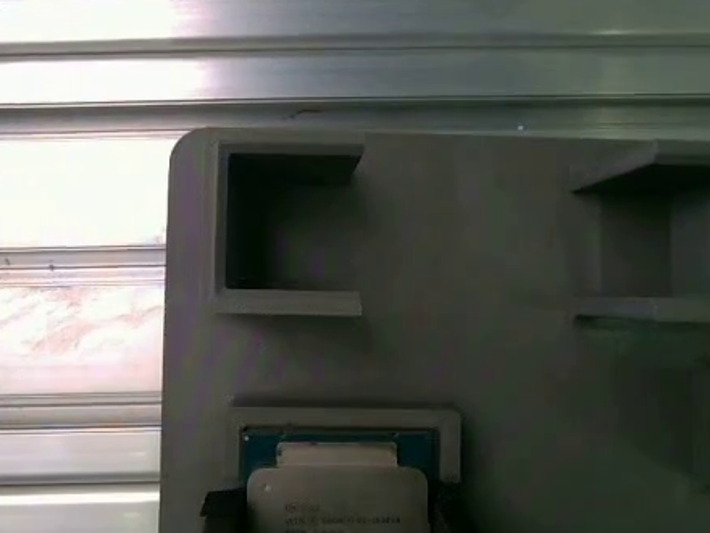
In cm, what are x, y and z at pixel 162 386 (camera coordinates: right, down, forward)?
(-5.1, 3.2, 16.5)

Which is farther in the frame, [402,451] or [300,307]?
[402,451]

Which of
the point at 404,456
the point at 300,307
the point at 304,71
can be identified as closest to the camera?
the point at 300,307

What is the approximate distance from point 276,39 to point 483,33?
5.8cm

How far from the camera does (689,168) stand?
0.146m

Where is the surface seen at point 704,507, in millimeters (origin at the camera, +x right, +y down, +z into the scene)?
(93, 64, 180)

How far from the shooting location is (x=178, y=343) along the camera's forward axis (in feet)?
0.542

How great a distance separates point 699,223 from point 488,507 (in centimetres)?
9.0

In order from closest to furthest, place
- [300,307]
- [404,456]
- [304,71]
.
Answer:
[300,307] → [404,456] → [304,71]

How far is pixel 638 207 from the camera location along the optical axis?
17.8 cm

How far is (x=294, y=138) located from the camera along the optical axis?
0.132m

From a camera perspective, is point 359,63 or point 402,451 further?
point 359,63

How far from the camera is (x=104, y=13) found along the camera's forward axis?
0.172m

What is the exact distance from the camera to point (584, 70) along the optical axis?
18.6cm

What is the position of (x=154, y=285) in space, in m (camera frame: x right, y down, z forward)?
(-0.055, 0.005, 0.171)

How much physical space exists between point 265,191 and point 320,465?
70 millimetres

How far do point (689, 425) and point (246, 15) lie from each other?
0.164 meters

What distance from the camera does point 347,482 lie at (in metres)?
0.148

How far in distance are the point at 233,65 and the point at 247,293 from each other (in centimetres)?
7.7

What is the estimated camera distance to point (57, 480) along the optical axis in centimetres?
16.8

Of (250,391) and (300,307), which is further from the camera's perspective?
(250,391)

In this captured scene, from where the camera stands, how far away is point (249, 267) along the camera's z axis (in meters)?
0.162

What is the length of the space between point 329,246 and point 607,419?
8.7 centimetres
